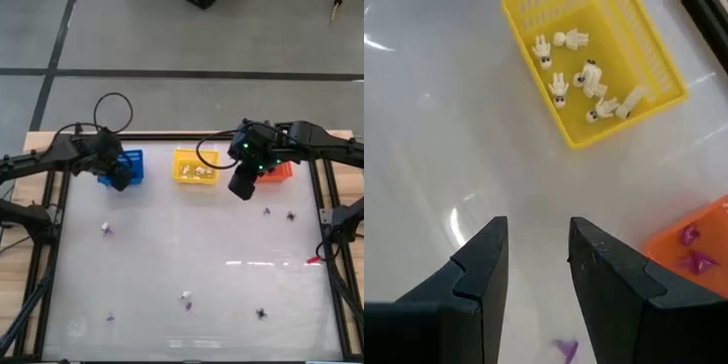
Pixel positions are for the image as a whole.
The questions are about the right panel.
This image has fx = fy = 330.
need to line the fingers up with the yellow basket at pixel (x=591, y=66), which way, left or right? right
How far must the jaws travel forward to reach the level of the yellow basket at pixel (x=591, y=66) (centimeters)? approximately 24.1 centimeters
